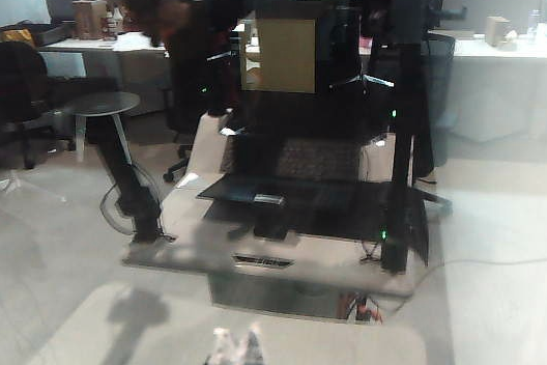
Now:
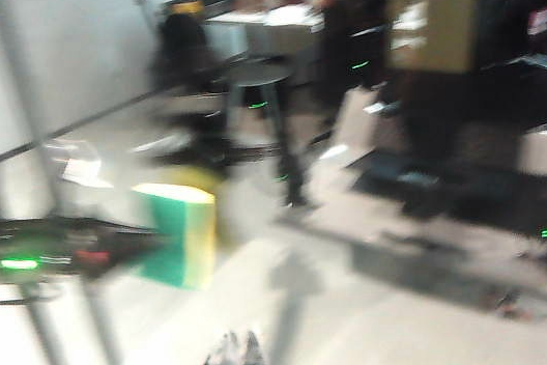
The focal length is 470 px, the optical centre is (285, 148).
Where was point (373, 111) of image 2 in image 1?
[227, 134]
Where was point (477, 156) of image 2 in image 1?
[323, 170]
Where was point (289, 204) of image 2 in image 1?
[141, 241]
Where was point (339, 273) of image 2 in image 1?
[195, 307]
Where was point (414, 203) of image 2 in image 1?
[266, 223]
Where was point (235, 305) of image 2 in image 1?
[82, 362]
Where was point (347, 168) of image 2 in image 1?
[200, 196]
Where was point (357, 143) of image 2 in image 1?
[211, 169]
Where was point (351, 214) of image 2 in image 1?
[208, 241]
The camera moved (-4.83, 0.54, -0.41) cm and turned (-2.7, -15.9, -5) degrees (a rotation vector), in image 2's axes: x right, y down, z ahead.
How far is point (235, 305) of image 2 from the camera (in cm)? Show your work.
Match in image 1: (82, 362)
Lens distortion: small
Corrected for the turn = (82, 362) rotated by (2.7, 15.9, 5) degrees = (211, 309)
Shift in x = 211 - 235 = -24 px
Pixels from centre = 211 - 285 = -74 px
Depth = (focal length * move right - pixels from centre * move ahead) / shift = (470 * (-4.83) - (-74) * (-0.41)) / (-24) = (-2270.1 - 30.34) / (-24) = -2300.44 / (-24) = 95.9 cm
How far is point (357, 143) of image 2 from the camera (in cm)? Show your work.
Match in image 1: (211, 169)
Lens distortion: small
Corrected for the turn = (211, 169) rotated by (2.7, 15.9, 5) degrees = (342, 146)
Shift in x = 342 - 357 = -15 px
Pixels from centre = 342 - 285 = 57 px
Depth = (focal length * move right - pixels from centre * move ahead) / shift = (470 * (-4.83) - 57 * (-0.41)) / (-15) = (-2270.1 - (-23.37)) / (-15) = -2246.73 / (-15) = 149.8 cm
